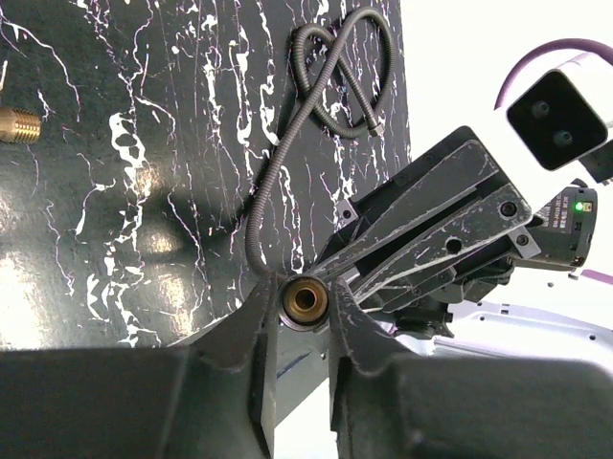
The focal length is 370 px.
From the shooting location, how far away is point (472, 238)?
181 mm

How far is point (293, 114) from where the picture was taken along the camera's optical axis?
1.494ft

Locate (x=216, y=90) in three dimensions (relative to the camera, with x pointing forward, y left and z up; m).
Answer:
(0.363, 0.089, 0.140)

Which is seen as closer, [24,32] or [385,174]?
[24,32]

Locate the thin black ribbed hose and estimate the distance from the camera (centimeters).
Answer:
(287, 143), 44.2 centimeters

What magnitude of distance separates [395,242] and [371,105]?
1.518ft

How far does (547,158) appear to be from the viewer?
18.8cm

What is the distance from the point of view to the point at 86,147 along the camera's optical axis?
0.27 m

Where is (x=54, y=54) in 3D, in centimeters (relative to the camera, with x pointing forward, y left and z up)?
(25.4, 17.5, 12.4)

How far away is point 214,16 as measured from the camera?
14.03 inches

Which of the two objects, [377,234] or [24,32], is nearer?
[377,234]

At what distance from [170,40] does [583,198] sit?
1.124 feet

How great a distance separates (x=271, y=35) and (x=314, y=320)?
38.6 centimetres

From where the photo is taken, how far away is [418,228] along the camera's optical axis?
0.20m

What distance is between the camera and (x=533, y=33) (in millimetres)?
626

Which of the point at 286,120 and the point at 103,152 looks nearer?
the point at 103,152

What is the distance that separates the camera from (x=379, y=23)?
1.998 ft

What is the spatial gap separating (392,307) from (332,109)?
14.24 inches
